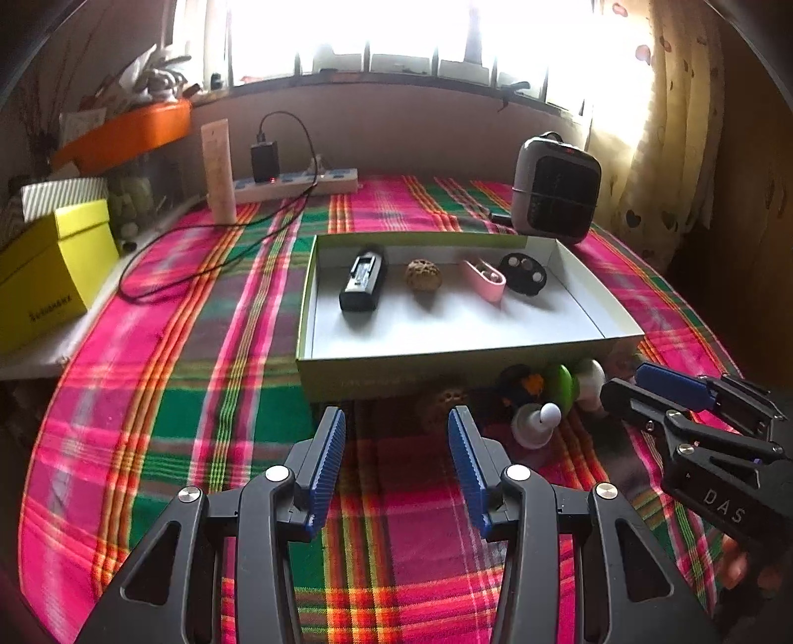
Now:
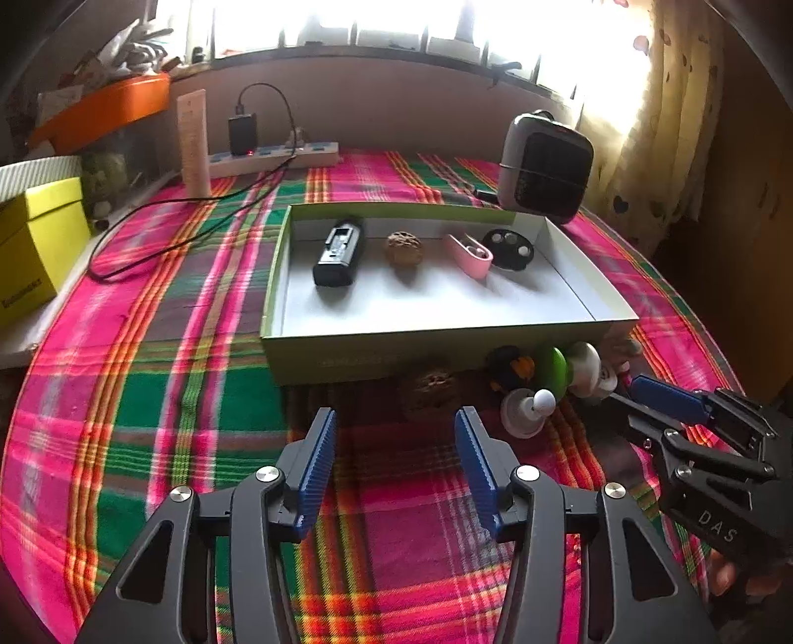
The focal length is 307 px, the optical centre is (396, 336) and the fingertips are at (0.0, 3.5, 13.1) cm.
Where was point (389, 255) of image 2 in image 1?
[410, 282]
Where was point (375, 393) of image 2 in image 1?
[397, 409]
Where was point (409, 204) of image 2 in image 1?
[427, 232]
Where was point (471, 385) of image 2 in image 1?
[485, 402]
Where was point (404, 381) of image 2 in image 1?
[422, 398]
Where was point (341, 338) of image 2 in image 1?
[367, 360]
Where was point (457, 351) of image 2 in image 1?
[473, 371]
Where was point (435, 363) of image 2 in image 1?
[452, 382]
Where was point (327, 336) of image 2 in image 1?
[354, 358]
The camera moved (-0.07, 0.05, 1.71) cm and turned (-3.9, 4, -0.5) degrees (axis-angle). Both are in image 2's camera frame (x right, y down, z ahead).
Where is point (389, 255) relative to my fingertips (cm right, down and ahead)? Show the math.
Match in image 1: (410, 282)
Lens distortion: small
Without the rotation = (410, 282) rotated by (3.9, -4, 0.5) degrees = (389, 260)
Shift in y = 260 - 255 = 5 px, too small to triangulate
Depth by eye ≈ 21.7 cm
Right of the camera ≈ -0.5 cm
Down from the camera ≈ -5.9 cm
From the fingertips = (right, down, depth) - fingertips = (-0.5, -5.9, 21.7) - (0.0, 3.5, 13.1) = (-0.5, -9.4, 8.6) cm
Would closing now pinch that exact spot? no
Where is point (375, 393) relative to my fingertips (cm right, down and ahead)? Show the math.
Match in image 1: (397, 409)
Lens distortion: small
Without the rotation = (397, 409) rotated by (3.9, -4, 0.5) degrees = (375, 387)
Shift in y = 387 - 393 = -6 px, too small to triangulate
Depth by eye ≈ 15.4 cm
Right of the camera = (x - centre x) * depth / focal length = (375 - 396) * 15.4 / 307 = -1.1 cm
Down from the camera = (y - centre y) * depth / focal length = (393 - 336) * 15.4 / 307 = 2.9 cm
From the fingertips = (right, down, depth) - fingertips = (-1.1, 2.9, 15.4) - (0.0, 3.5, 13.1) = (-1.1, -0.6, 2.3) cm
Would closing now pinch that exact spot? no
